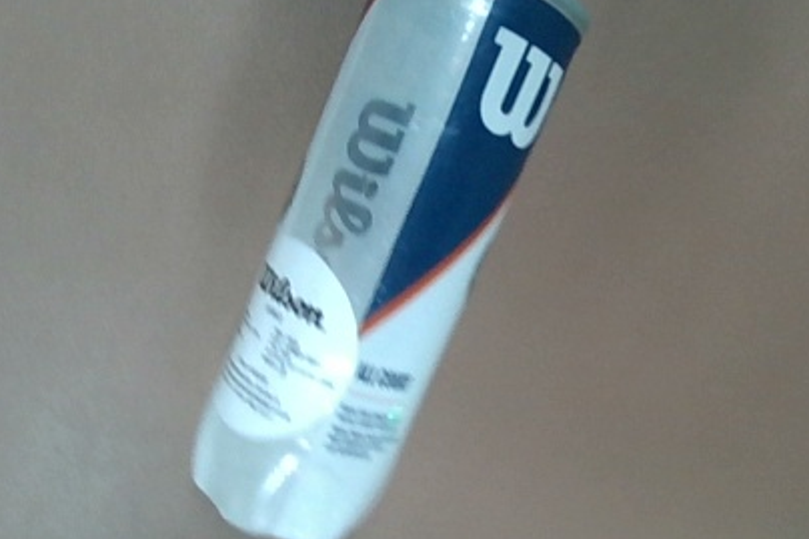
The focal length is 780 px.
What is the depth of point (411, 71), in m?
0.246
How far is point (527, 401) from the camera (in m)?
0.361
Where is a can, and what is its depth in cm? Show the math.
Location: (377, 233)
Edges: (287, 205), (471, 279)
Size in the image = sqrt((471 - 287)^2 + (279 - 205)^2) = 198 px
True size: about 6.9 cm
Distance from the camera = focal length * true size / size in the image = 780 * 6.9 / 198 = 27.2 cm
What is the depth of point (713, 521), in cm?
40.3
